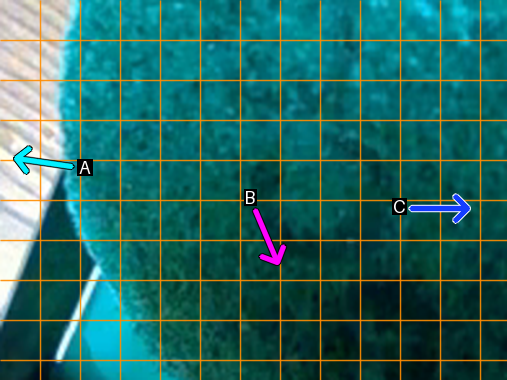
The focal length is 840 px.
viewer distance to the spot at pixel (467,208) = 2.3 in
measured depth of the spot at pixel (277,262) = 2.5 in
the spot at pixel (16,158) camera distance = 12.7 in
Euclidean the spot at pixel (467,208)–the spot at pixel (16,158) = 11.1 in
